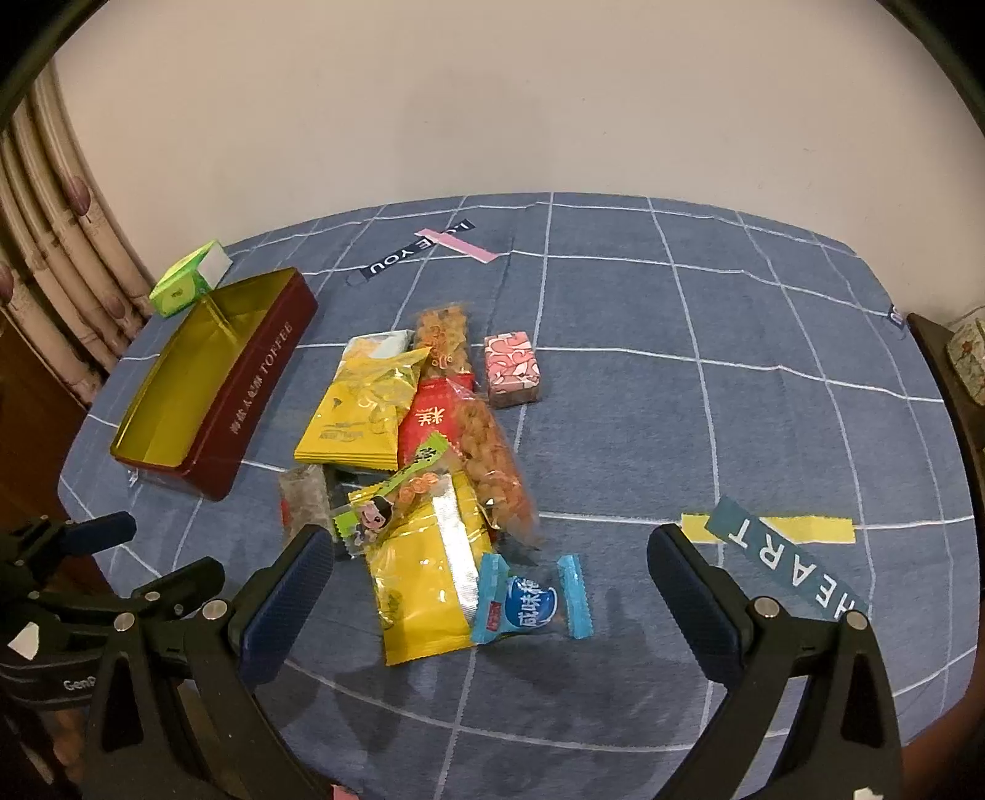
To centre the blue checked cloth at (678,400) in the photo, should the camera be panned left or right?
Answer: right
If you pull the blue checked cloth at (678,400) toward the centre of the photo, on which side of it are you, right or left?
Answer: left
